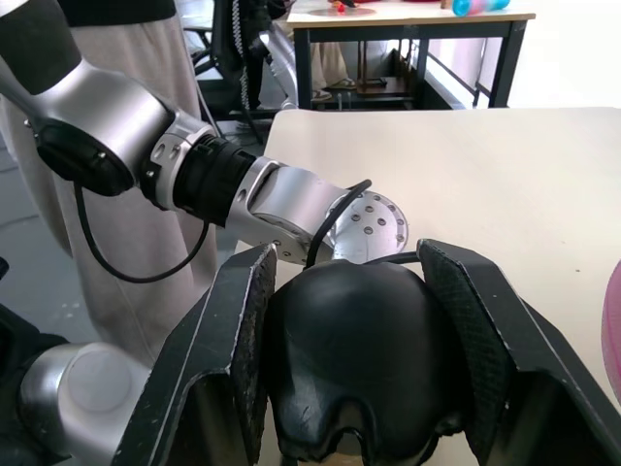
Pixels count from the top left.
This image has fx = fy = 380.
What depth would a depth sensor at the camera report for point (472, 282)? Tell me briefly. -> Along the camera's viewing axis, point (472, 282) is 7.0 cm out.
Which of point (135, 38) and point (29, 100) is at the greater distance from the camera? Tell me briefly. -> Between point (135, 38) and point (29, 100), the object deeper in the scene is point (135, 38).
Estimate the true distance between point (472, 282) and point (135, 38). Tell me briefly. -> Between point (472, 282) and point (135, 38), the distance is 64.5 cm.
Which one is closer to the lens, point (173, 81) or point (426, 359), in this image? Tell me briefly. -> For point (173, 81) versus point (426, 359), closer to the camera is point (426, 359).
